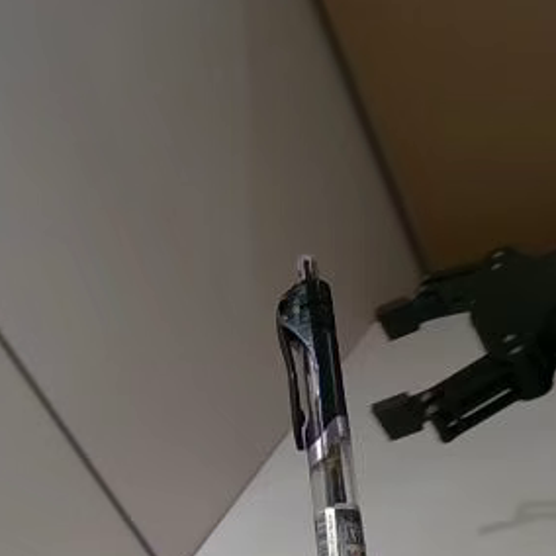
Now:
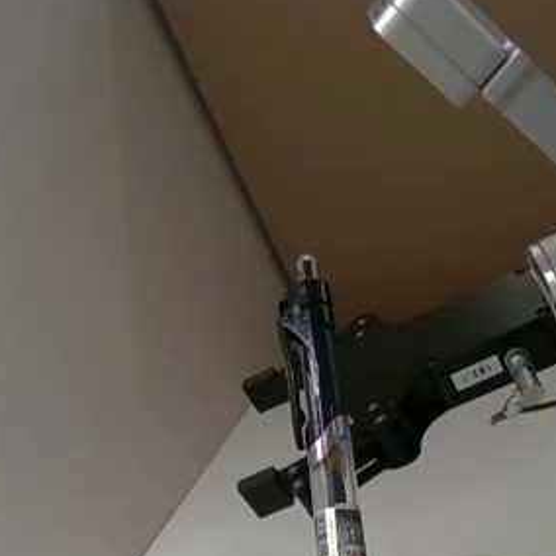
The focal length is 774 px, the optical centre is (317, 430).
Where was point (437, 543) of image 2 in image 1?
[549, 481]
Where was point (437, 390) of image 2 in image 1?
out of view
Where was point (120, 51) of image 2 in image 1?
out of view
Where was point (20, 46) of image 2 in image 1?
out of view
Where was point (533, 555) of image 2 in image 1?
out of view
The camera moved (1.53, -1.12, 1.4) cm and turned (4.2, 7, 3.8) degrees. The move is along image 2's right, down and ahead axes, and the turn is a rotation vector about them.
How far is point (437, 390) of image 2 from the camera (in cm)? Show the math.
In image 1: out of view, so can't triangulate
Depth by eye ≈ 35.7 cm
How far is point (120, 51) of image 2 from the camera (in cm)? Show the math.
In image 1: out of view, so can't triangulate
Depth by eye ≈ 82.7 cm
